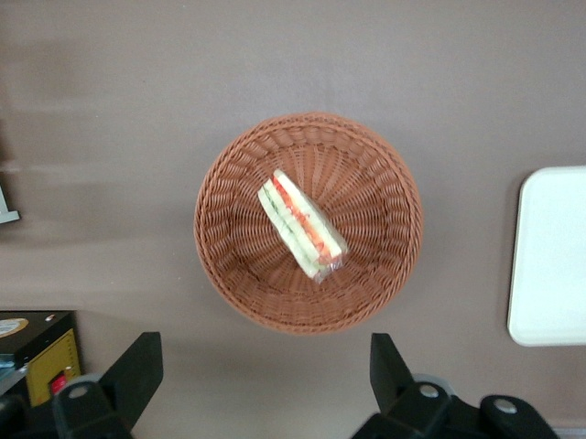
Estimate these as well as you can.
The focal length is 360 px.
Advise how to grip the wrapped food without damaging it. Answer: Grip the sandwich gently across its narrow sides so that the soft bread isn't crushed.
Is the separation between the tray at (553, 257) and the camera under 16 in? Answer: Nope.
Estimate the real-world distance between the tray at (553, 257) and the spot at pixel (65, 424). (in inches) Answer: 23.7 in.
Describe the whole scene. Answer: A round brown wicker basket holding a wrapped sandwich sits on a plain grey surface. A white object with rounded corners is partly visible at the right edge, and a black and yellow item is at the lower left. Dark gripper parts reach in from the bottom of the view.
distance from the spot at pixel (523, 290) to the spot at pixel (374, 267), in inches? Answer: 9.0 in.
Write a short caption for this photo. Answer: Wrapped sandwich in a round wicker basket
